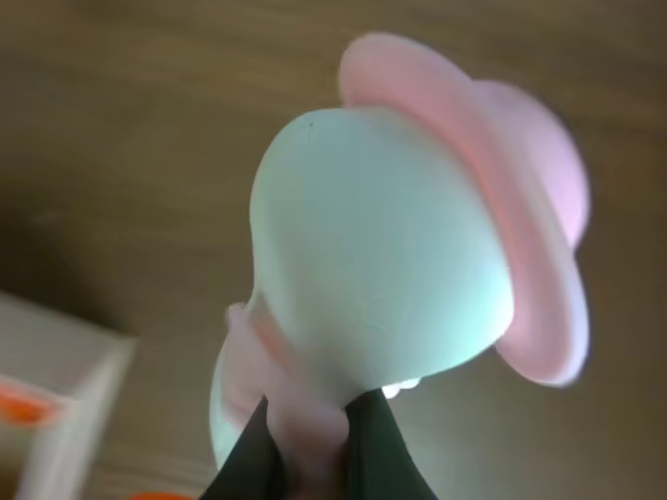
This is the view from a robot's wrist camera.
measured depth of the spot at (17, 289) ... 27 cm.
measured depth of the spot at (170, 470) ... 29 cm.
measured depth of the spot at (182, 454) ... 30 cm.
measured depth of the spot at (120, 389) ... 29 cm.
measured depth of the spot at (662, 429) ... 36 cm.
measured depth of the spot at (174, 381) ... 29 cm.
